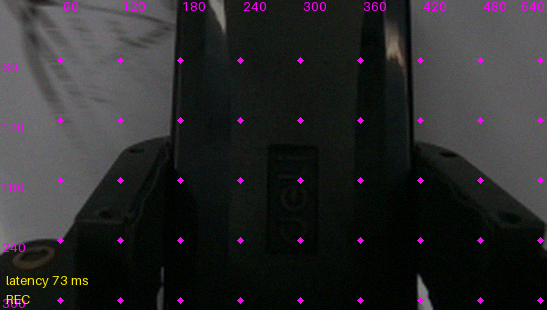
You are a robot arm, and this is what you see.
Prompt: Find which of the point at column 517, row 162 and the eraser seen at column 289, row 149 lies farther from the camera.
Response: The point at column 517, row 162 is further.

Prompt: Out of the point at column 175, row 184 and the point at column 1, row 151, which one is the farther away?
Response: I think the point at column 1, row 151.

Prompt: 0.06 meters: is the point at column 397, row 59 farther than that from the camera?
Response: yep

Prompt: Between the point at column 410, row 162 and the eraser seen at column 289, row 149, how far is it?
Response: About 0.021 meters, straight-line.

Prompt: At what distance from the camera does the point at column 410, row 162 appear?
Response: Approximately 0.082 meters.

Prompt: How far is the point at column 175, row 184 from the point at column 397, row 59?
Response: I get 0.043 meters.

